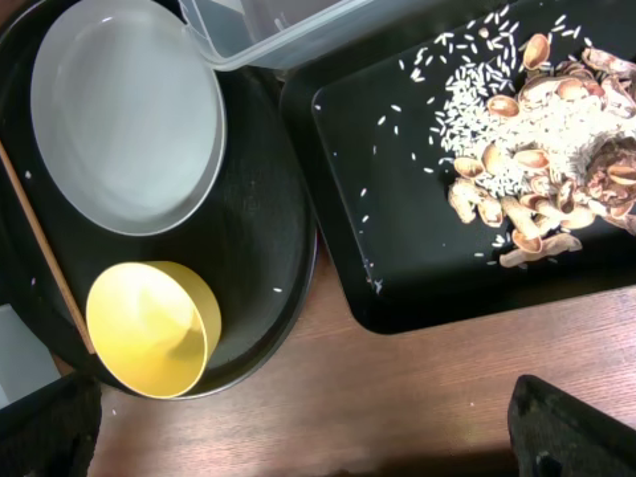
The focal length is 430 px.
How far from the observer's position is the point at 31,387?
1.425 ft

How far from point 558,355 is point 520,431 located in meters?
0.257

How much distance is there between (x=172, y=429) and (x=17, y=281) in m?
0.223

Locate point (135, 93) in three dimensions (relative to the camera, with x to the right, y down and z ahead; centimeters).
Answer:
(-15.1, -12.0, 34.8)

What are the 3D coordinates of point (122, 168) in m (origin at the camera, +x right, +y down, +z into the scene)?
(-0.171, -0.061, 0.369)

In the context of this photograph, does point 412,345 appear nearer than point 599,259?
No

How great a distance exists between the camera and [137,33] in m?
0.334

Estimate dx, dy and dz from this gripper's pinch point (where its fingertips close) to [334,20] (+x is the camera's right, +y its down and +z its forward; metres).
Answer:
(0.012, -0.140, 0.112)

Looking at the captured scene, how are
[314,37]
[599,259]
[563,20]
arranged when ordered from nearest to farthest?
[314,37]
[563,20]
[599,259]

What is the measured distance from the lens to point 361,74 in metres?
0.298

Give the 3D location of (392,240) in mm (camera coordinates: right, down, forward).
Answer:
(55, 1, 321)

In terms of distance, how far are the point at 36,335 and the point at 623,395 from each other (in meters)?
0.520

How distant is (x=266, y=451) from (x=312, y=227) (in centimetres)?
23.1

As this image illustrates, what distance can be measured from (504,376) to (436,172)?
16.1cm

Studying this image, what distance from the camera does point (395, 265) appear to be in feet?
1.065

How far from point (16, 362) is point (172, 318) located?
18.6 centimetres

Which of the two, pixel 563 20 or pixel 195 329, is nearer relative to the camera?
pixel 563 20

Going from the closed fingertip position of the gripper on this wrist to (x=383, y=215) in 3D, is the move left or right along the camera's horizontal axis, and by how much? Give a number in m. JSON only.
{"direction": "right", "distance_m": 0.052}

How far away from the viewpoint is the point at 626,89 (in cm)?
25.3

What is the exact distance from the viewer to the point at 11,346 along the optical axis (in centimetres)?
42.7

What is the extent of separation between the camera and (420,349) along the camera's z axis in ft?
1.111

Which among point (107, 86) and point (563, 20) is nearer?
point (563, 20)

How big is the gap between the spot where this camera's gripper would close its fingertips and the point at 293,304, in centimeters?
24.9

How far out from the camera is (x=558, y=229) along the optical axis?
0.934 feet

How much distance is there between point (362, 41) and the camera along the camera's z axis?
268mm

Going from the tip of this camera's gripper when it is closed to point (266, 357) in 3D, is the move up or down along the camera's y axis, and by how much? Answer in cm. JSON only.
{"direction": "down", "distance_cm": 6.4}

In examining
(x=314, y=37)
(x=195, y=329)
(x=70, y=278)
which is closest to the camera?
(x=314, y=37)
